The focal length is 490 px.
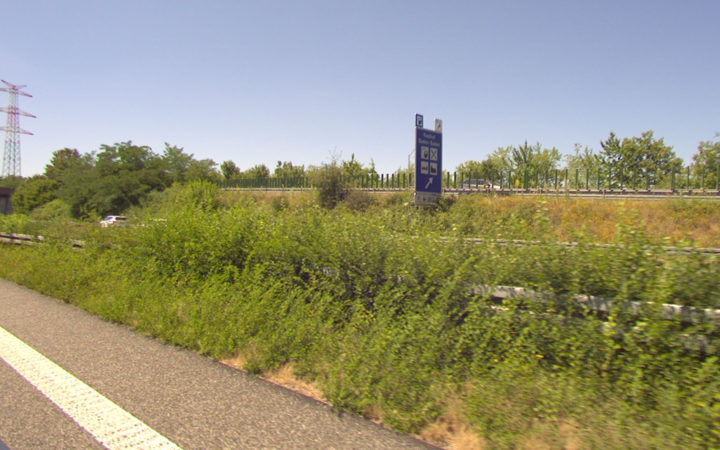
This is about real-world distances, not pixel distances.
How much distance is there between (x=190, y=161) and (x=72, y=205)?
58.4ft

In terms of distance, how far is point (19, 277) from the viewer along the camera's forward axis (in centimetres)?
1095

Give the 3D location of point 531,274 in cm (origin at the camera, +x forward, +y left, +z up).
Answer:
(426, -150, -42)

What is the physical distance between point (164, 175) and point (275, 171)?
56.9 feet

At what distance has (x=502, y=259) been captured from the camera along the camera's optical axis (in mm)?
4741

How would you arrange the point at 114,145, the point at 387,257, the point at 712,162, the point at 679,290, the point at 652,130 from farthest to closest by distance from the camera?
1. the point at 114,145
2. the point at 652,130
3. the point at 712,162
4. the point at 387,257
5. the point at 679,290

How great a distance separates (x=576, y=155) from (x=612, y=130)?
5.56m

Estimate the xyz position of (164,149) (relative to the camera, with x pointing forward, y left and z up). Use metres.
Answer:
(76.10, 29.60, 11.13)

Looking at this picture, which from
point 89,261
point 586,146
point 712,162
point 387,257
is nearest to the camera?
point 387,257

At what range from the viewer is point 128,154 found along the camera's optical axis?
246ft

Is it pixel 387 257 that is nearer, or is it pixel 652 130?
pixel 387 257

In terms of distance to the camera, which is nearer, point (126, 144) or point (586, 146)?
point (586, 146)

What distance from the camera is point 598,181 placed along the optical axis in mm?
36933

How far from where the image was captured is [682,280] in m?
3.52

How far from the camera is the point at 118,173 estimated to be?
247 ft

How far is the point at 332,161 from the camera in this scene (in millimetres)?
44377

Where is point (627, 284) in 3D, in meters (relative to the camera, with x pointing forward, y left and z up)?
(3.70, -2.05, -0.44)

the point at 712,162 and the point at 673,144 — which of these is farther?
the point at 673,144

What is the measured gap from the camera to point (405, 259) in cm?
533

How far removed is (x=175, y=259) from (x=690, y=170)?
33.5 m

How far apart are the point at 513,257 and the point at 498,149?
148ft

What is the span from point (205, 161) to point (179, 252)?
212ft

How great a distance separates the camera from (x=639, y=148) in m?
33.3
